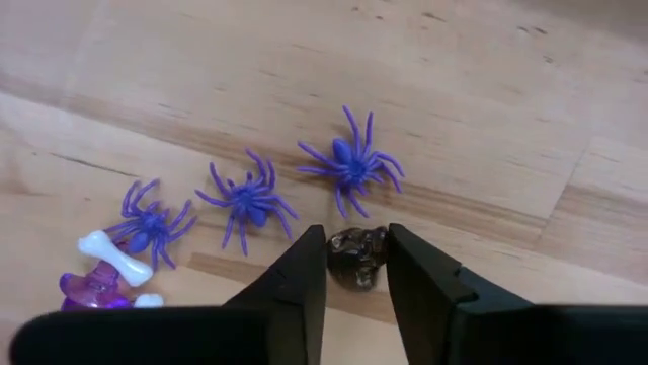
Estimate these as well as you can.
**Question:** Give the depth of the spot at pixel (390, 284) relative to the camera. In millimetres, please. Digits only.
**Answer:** 97

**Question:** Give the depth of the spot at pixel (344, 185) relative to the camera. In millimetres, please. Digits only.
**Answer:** 110

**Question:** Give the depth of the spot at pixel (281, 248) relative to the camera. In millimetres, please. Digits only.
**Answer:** 116

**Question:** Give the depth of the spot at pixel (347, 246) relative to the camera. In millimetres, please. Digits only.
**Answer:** 111

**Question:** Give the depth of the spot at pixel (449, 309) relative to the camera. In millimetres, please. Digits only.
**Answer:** 60

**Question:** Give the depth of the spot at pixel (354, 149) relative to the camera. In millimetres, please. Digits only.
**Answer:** 107

